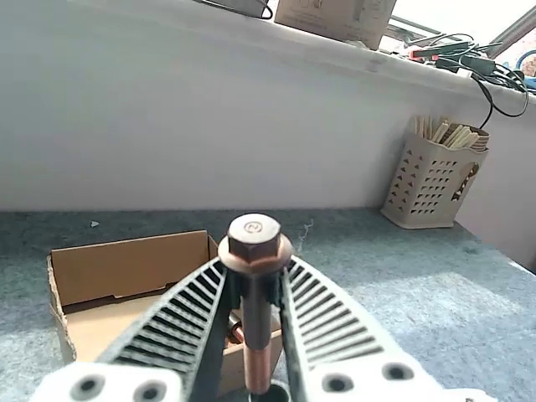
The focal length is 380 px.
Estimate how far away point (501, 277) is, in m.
0.596
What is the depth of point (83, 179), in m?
0.464
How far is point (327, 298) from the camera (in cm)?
10.3
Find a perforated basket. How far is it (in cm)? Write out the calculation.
Location: (433, 172)
Edge pixels: (417, 227), (446, 147)
Apparent span = sqrt((446 - 417)**2 + (227 - 147)**2) = 85 px
Physical span ~ 15.0 cm
Distance from the camera = focal length * physical span / apparent span = 380 * 15.0 / 85 = 67.1 cm
